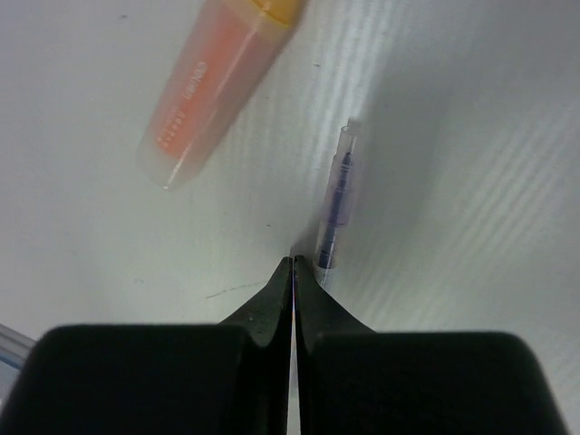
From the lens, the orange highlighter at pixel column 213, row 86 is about 4.3 inches away.
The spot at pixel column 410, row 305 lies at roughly 5.6 inches from the camera.
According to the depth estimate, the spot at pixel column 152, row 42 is 4.8 inches from the camera.
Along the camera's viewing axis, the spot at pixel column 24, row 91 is 6.1 inches out.
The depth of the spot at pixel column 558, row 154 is 3.8 inches.
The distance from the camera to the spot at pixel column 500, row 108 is 3.8 inches.
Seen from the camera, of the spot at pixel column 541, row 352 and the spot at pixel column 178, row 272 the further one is the spot at pixel column 178, row 272.
